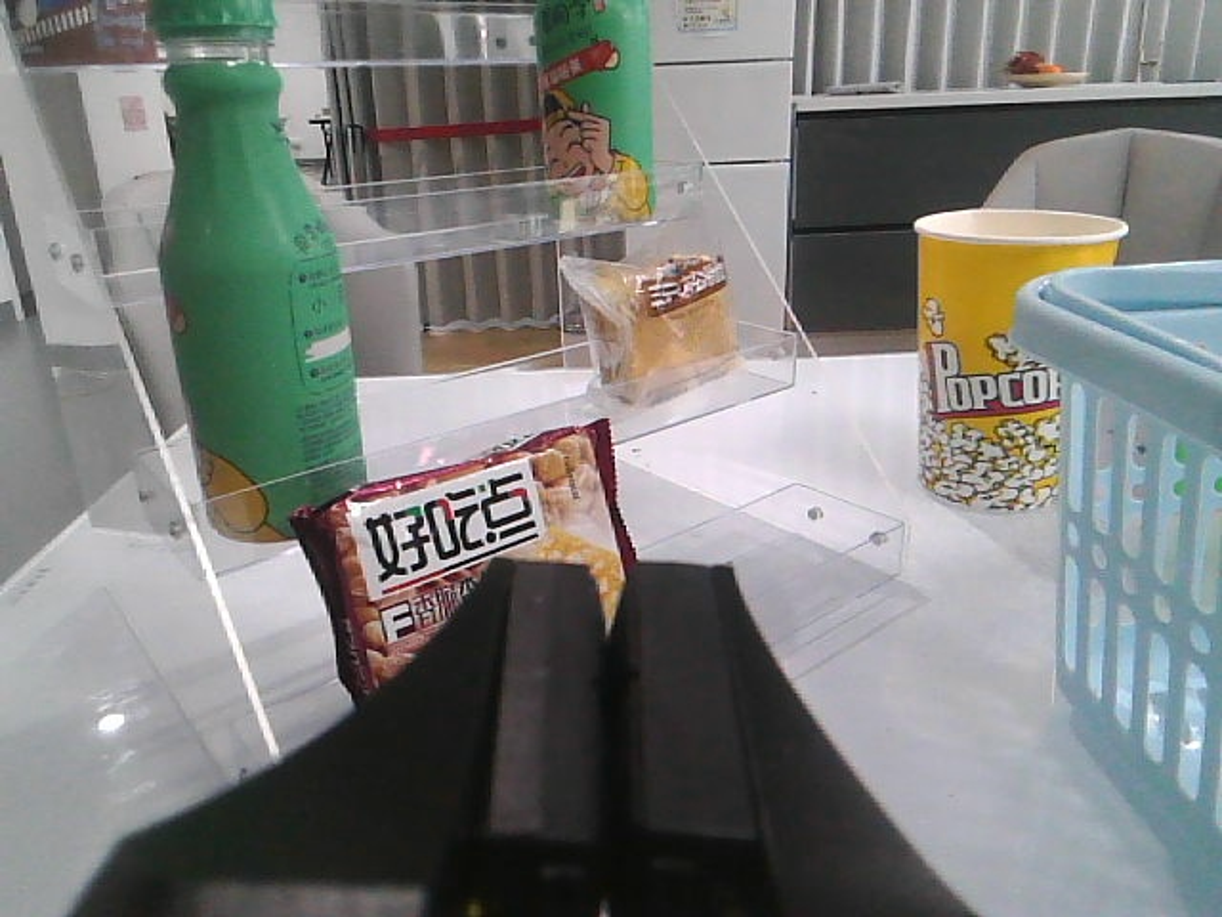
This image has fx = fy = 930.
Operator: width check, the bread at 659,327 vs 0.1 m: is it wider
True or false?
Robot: false
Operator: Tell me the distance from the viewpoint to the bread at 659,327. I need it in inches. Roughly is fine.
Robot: 19 in
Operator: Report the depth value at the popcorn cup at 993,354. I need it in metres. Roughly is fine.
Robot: 0.56 m
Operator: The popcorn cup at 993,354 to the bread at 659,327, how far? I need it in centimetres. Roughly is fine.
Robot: 22 cm
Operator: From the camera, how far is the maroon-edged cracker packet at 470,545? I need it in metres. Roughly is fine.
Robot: 0.37 m
